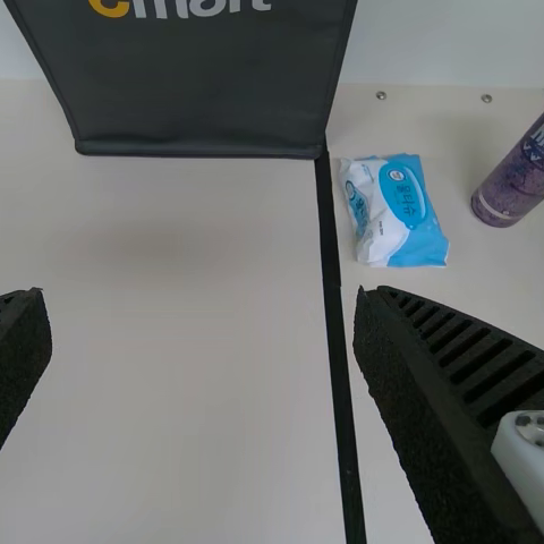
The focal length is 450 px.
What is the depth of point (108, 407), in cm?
41.4
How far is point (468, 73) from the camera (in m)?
0.58
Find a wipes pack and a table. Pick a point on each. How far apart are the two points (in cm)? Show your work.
Wipes pack: at (397, 214), depth ≈ 44.3 cm
Table: at (177, 430), depth ≈ 40.6 cm
Gap across the image ≈ 29.4 cm
Depth gap = 44.3 - 40.6 = 3.7 cm
Total distance = sqrt(gap across the image^2 + depth gap^2) = sqrt(29.4^2 + 3.7^2) = 29.6 cm
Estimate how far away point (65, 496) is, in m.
0.38
